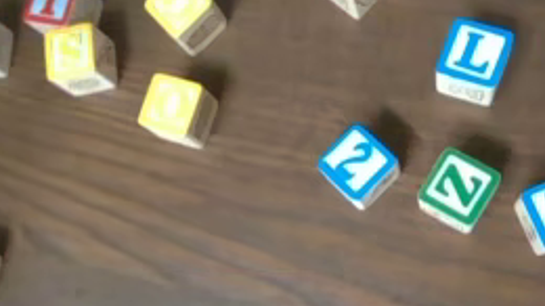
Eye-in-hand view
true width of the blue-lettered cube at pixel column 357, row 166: 1.3 inches
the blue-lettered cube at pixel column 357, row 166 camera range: 13.3 inches
